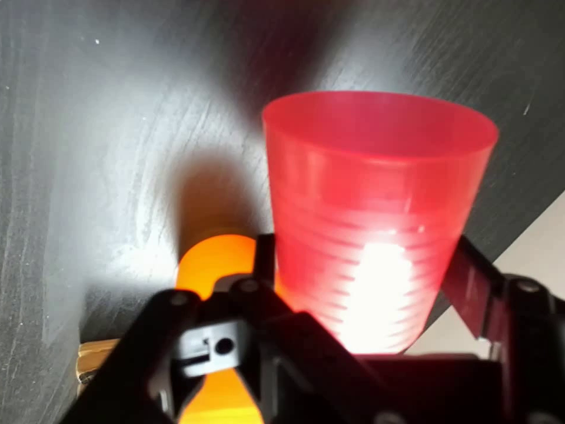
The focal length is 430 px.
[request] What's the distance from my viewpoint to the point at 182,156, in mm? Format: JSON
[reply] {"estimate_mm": 218}
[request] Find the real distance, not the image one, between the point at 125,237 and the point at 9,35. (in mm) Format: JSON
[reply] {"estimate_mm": 112}
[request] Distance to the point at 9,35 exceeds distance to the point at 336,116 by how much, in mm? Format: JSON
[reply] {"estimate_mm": 29}
